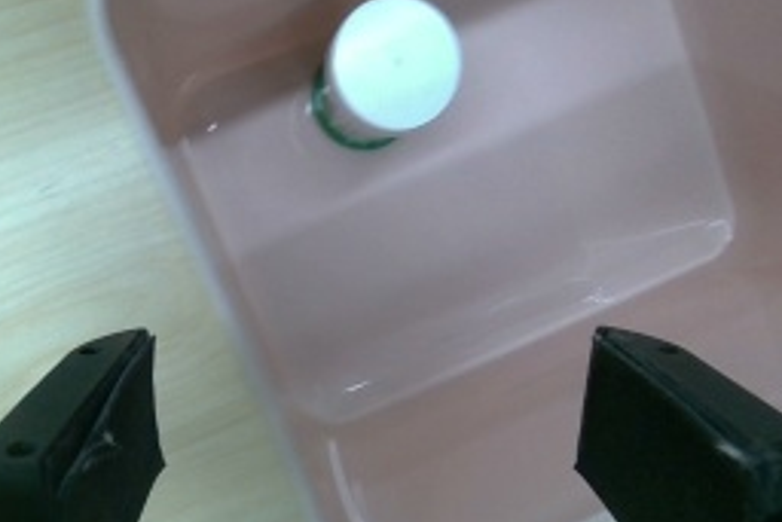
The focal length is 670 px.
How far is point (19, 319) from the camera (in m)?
0.249
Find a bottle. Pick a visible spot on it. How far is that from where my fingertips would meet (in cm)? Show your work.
Where the fingertips would meet: pixel (362, 374), depth ~ 11.4 cm
Bottle: pixel (395, 62), depth ~ 20.3 cm
Ahead = object depth - fingertip depth = 20.3 - 11.4 = 8.9 cm
Right of the fingertips ~ 1.8 cm
Down from the fingertips ~ -9.0 cm
Total distance = sqrt(ahead**2 + right**2 + down**2) = sqrt(8.9**2 + 1.8**2 + (-9.0)**2) = 12.8 cm
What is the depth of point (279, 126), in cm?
25.3
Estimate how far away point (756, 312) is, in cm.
23.3
